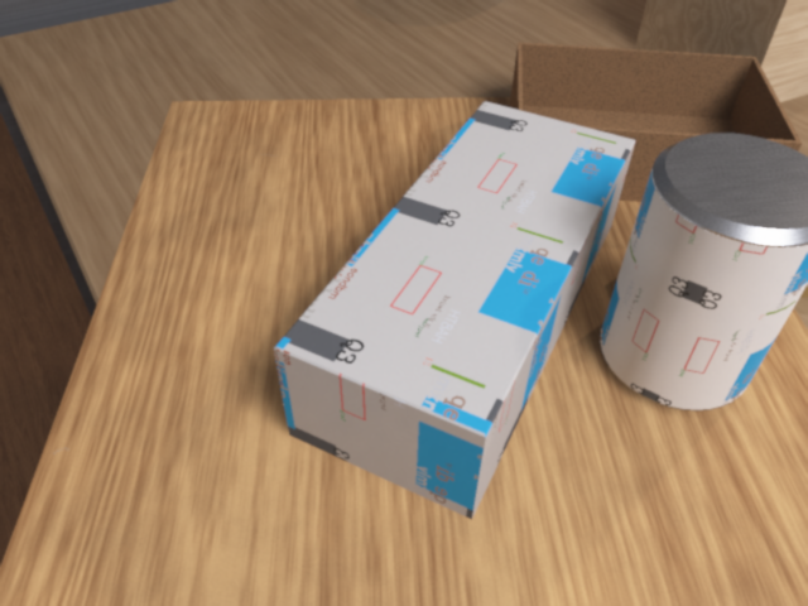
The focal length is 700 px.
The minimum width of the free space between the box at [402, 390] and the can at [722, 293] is 19 millimeters.
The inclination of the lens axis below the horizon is 45°.
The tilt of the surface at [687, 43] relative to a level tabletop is 90°.
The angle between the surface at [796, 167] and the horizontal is 0°.
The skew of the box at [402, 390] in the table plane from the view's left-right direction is 63°.
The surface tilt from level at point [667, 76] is 90°.
